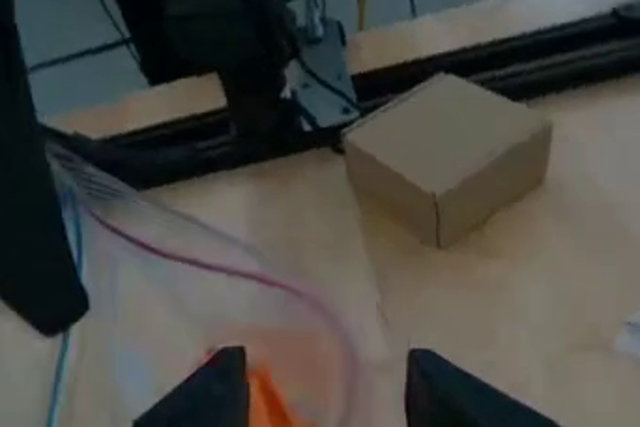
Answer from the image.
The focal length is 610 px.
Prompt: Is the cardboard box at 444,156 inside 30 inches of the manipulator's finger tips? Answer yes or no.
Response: yes

